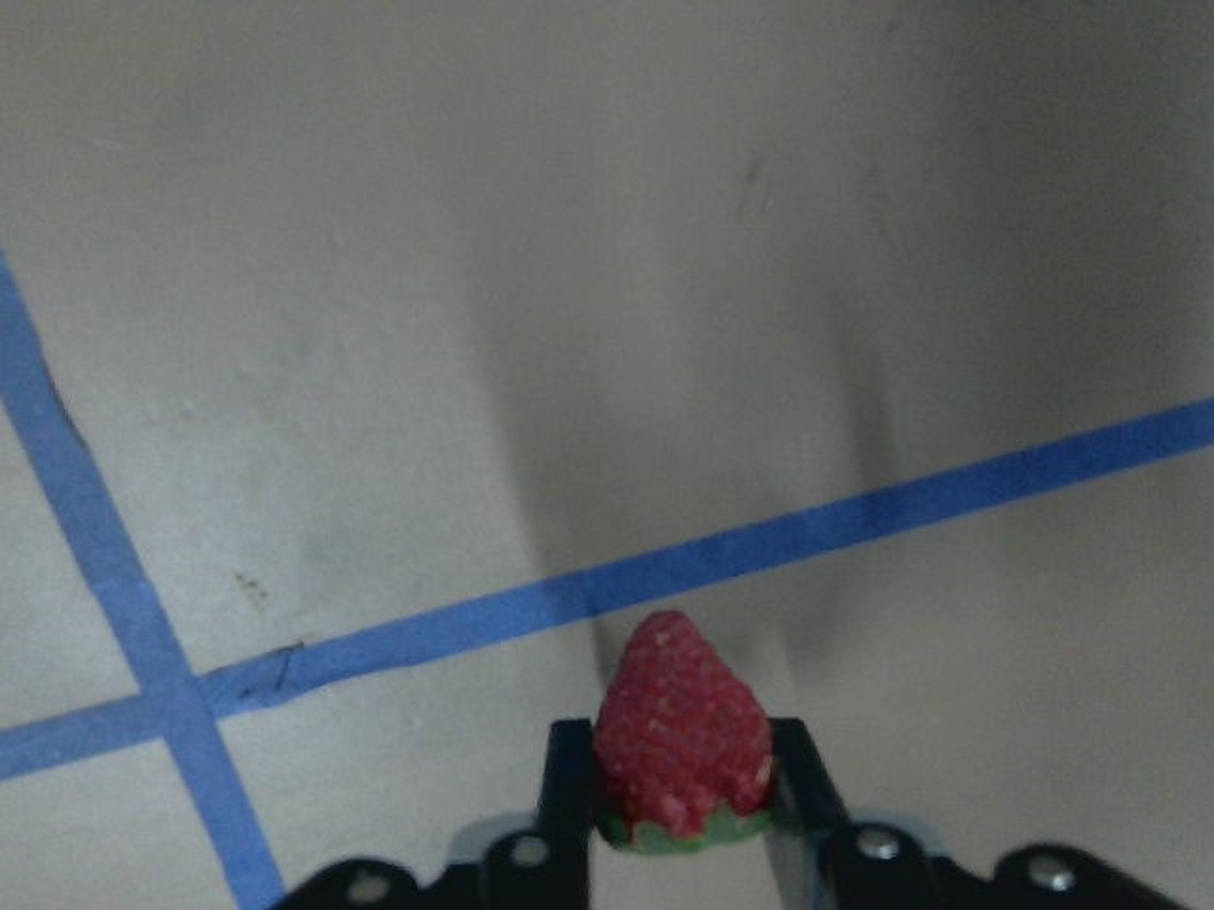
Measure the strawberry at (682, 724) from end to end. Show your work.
Actual span ≈ 3.7 cm
Endpoints: (682, 615), (682, 850)
Span in the image = 850 - 615 = 235 px
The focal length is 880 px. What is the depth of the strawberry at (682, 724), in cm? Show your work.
Distance from the camera = focal length * actual span / span in the image = 880 * 3.7 / 235 = 13.9 cm
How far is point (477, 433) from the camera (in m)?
0.156
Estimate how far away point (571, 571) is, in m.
0.166
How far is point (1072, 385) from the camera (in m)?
0.168
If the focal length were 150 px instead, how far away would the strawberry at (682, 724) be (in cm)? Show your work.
Distance from the camera = focal length * actual span / span in the image = 150 * 3.7 / 235 = 2.4 cm
